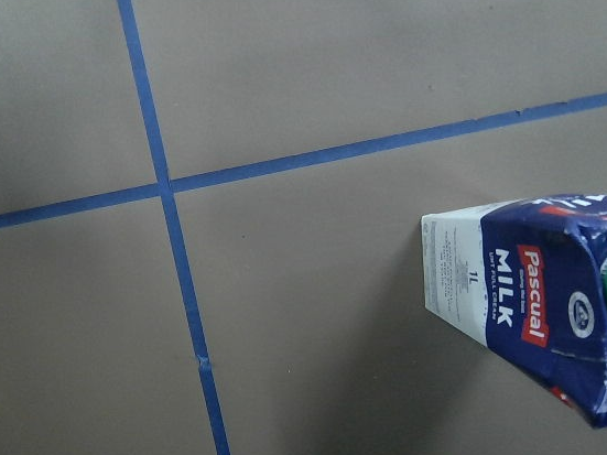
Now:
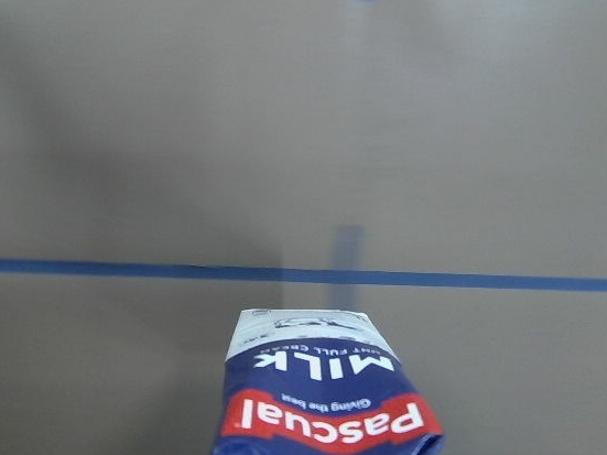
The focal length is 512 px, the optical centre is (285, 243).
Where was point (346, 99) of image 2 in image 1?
out of view
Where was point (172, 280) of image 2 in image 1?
[500, 129]
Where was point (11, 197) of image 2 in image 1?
[341, 82]
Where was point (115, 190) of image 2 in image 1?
[432, 55]
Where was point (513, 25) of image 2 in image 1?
out of view
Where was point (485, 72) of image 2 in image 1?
out of view
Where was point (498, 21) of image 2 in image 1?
out of view
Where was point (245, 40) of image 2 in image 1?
out of view
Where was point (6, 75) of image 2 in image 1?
out of view
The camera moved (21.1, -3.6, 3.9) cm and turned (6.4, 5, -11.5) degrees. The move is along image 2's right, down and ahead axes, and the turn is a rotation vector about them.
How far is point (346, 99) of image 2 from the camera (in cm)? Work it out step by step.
Match in image 1: out of view, so can't triangulate
Depth ≈ 36.9 cm
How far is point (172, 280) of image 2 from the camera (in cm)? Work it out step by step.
Match in image 1: (500, 129)
Lens distortion: small
Corrected for the turn = (500, 129) rotated by (-6.4, -5, 11.5) degrees = (459, 229)
Disparity in x = 459 − 172 = 287 px
Pixels from centre = 459 − 285 = 174 px
Depth = (focal length × move right − pixels from centre × move ahead) ÷ disparity = (512 × 21.1 − 174 × 3.9) ÷ 287 = (10803.2 − 678.6) ÷ 287 = 10124.6 ÷ 287 = 35.3 cm
